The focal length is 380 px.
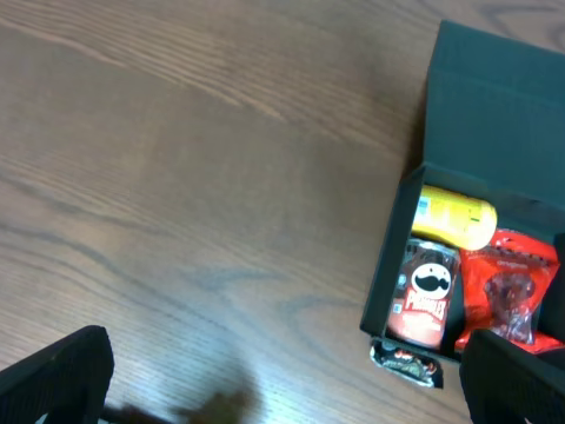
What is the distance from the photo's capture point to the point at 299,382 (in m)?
0.428

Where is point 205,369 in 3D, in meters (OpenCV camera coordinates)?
(-0.087, 0.178, 0.430)

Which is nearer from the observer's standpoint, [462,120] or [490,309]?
[490,309]

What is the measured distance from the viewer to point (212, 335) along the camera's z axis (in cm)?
43.7

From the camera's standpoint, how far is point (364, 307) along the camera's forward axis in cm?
44.3

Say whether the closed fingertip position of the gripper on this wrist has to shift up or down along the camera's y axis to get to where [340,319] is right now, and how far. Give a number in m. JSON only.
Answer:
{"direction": "down", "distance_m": 0.091}

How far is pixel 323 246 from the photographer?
17.98 inches

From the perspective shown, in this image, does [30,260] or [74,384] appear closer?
[74,384]

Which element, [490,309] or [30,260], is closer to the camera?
[490,309]

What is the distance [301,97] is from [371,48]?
0.116m

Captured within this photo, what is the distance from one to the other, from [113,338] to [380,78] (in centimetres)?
45.8

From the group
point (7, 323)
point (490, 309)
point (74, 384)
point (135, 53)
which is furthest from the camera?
point (135, 53)

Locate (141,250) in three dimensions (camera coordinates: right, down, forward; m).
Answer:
(-0.168, 0.046, 0.455)

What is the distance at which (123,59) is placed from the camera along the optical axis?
50.1cm

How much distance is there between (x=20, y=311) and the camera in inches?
17.36

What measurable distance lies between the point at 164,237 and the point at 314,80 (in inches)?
10.83

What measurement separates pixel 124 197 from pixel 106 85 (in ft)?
0.503

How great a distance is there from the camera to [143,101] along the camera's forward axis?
49.0cm

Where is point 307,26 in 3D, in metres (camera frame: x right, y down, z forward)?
(0.034, -0.249, 0.511)

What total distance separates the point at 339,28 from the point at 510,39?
0.230 metres

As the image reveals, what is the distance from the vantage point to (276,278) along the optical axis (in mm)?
449

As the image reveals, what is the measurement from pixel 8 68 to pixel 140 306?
0.362 metres

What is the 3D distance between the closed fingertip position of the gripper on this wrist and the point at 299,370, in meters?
0.366

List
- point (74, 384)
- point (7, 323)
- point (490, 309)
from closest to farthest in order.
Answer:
point (74, 384) < point (490, 309) < point (7, 323)

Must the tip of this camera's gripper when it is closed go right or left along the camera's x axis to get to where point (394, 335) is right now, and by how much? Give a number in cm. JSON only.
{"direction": "right", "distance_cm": 11.2}

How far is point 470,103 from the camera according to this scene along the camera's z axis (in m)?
0.465

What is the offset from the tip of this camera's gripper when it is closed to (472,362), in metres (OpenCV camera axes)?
(0.046, 0.002, -0.006)
